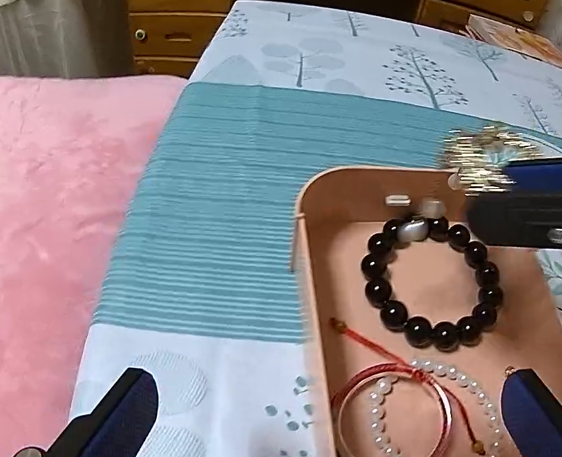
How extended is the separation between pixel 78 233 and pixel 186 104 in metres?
0.185

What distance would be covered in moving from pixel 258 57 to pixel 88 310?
0.951 feet

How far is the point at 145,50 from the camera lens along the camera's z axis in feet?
3.770

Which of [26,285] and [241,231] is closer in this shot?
[241,231]

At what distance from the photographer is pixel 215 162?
285 mm

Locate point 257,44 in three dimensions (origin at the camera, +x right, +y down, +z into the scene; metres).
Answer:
(-0.028, -0.192, 0.398)

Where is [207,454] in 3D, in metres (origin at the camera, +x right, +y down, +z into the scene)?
(-0.037, 0.104, 0.169)

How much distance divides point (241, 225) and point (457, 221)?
0.141 m

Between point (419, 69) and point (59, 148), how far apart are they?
440 mm

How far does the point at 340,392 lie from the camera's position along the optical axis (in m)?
0.182

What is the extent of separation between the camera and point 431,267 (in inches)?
9.30

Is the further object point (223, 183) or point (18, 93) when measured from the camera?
point (18, 93)

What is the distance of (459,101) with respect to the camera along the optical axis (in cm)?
36.4

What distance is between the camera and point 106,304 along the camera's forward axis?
8.40 inches

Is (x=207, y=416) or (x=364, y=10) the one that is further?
(x=364, y=10)

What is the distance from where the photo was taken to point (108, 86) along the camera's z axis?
568 mm

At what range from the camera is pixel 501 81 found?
0.407 meters

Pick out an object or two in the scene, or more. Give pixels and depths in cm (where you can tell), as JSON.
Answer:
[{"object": "red cord bracelet", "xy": [361, 398]}, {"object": "tablecloth", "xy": [208, 219], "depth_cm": 25.4}]
